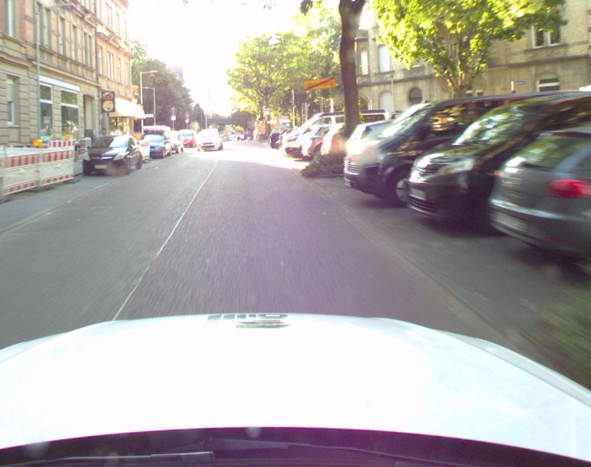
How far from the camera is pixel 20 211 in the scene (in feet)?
33.1

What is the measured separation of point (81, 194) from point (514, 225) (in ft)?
35.1

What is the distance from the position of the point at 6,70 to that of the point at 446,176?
18.7 meters

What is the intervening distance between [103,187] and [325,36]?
173 feet

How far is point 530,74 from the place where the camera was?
3103 centimetres

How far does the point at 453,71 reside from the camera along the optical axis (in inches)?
1170

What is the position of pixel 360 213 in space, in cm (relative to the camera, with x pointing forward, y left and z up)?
(897, -109, 39)

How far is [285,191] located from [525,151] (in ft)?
22.7

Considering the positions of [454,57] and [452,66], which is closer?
[452,66]

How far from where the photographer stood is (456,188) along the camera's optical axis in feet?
22.4

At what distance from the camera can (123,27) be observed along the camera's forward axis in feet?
123

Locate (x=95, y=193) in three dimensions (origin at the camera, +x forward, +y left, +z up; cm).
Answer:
(1285, 535, 102)

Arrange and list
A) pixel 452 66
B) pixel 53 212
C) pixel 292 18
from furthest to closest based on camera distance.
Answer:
1. pixel 452 66
2. pixel 292 18
3. pixel 53 212

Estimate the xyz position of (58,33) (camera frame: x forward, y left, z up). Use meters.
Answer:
(23.49, 12.44, 10.21)

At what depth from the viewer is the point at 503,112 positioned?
7620 mm

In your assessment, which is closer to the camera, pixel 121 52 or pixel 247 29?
pixel 121 52

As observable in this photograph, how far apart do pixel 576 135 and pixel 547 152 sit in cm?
76

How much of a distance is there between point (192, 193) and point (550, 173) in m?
8.20

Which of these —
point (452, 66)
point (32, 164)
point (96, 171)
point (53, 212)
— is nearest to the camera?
point (53, 212)

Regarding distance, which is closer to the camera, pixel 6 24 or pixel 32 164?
pixel 32 164

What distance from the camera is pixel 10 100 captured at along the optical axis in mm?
19229

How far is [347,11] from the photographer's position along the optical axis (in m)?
14.0

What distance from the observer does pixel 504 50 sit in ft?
104
